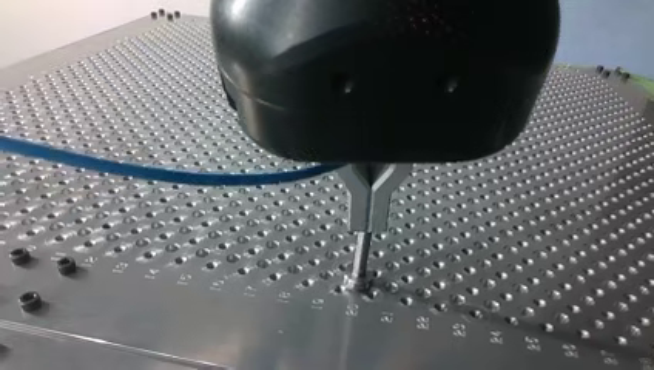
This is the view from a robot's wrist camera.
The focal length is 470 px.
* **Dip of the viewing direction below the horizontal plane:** 30°
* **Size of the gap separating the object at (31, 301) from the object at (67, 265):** 0.02 m
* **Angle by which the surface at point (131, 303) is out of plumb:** 90°
